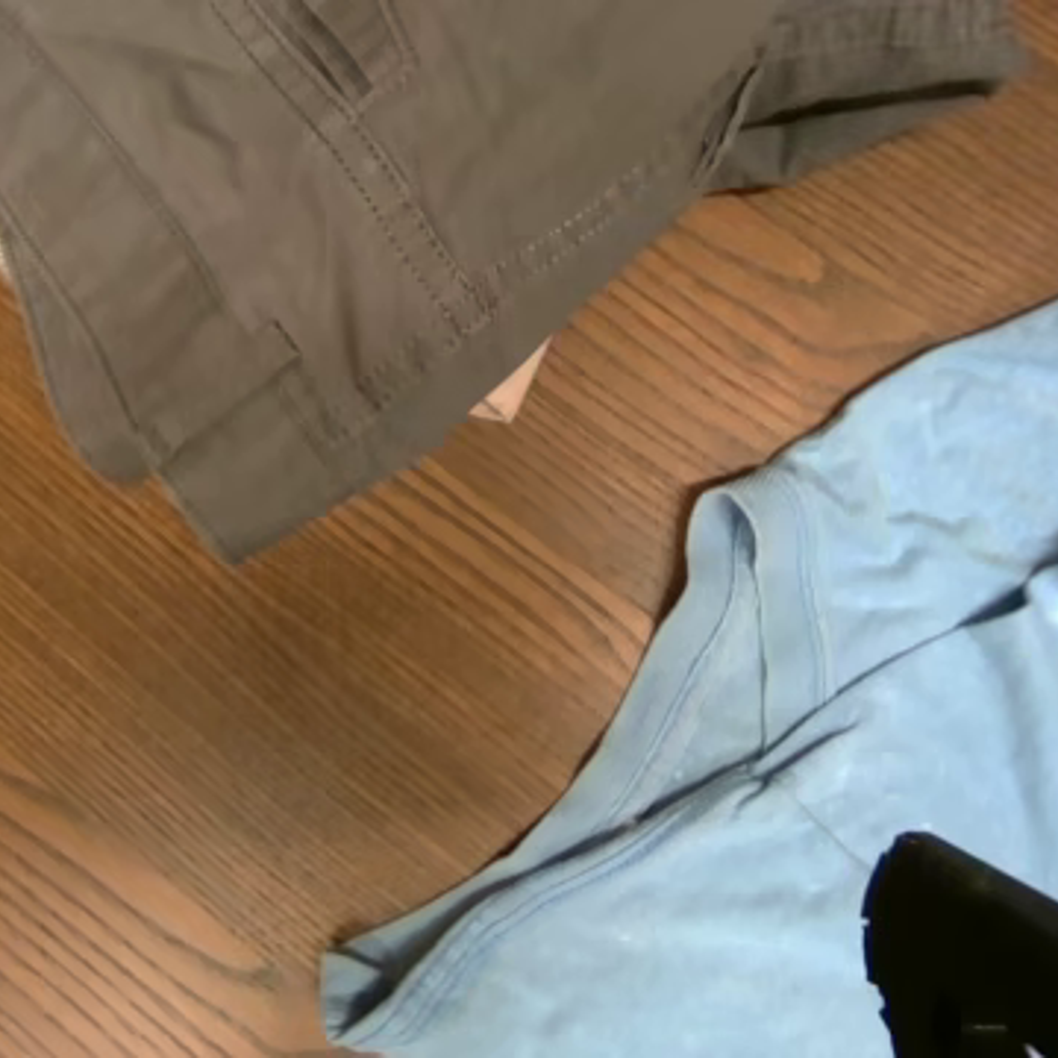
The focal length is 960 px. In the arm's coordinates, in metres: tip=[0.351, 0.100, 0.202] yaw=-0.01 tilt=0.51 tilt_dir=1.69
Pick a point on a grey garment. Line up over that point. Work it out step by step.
Grey garment: at (318, 189)
Spot straight below the gripper: (469, 672)
Error right in the image ≈ -0.035 m
Error up in the image ≈ 0.127 m
Image right, in the arm's axes = (cos(yaw), sin(yaw)) = (cos(-0.01), sin(-0.01)) = (1.000, -0.010)
Image up, in the arm's axes = (-sin(yaw), cos(yaw)) = (0.010, 1.000)
Move = error right · image right + error up · image up = -0.035 · (1.000, -0.010) + 0.127 · (0.010, 1.000) = (-0.034, 0.127) m
New position = tip + move = (0.351, 0.100) + (-0.034, 0.127) = (0.317, 0.227) m
Distance to move = √((-0.034)² + 0.127²) = 0.131 m
Lined up already (within 0.02 m)? 0.131 ≥ 0.02, so no
